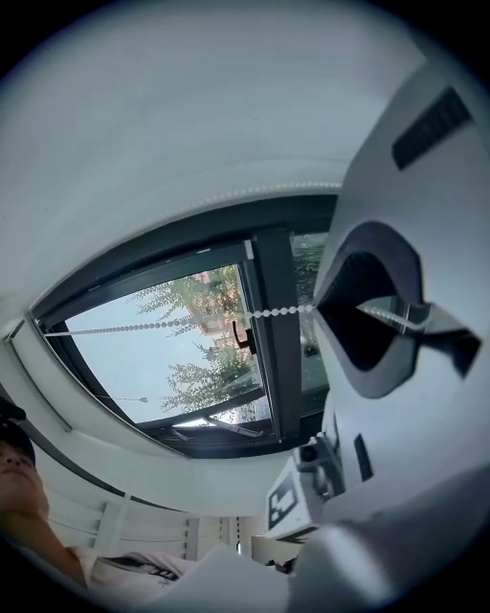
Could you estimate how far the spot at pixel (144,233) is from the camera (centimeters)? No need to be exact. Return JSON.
{"result_cm": 18}
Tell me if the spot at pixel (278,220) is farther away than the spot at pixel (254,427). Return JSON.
{"result": false}
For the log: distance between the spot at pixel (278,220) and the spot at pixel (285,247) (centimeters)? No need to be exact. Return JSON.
{"result_cm": 7}
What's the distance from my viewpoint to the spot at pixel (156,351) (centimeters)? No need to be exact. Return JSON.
{"result_cm": 49}
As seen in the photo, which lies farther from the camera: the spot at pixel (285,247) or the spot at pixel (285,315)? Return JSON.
{"result": "spot at pixel (285,315)"}
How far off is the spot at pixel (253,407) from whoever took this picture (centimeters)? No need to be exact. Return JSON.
{"result_cm": 64}
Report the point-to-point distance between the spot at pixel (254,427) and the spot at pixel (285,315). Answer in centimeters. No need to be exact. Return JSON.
{"result_cm": 56}
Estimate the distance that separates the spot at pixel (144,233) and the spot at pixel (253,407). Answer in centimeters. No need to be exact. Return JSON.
{"result_cm": 80}
